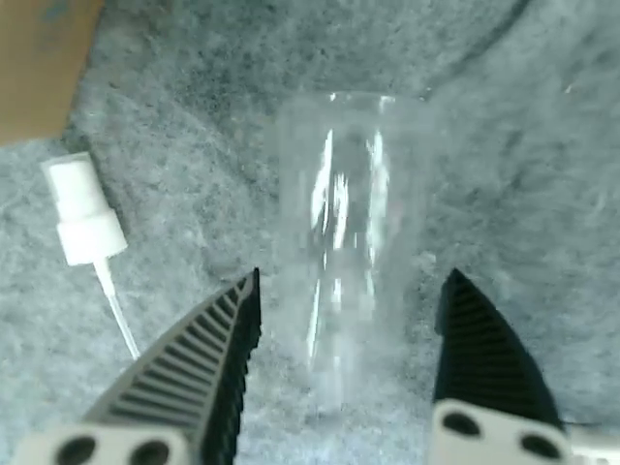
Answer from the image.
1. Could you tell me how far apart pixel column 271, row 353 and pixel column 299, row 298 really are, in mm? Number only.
32
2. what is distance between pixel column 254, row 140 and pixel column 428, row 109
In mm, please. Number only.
69
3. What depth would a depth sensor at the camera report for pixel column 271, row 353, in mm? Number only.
206
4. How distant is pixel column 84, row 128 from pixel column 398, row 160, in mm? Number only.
131
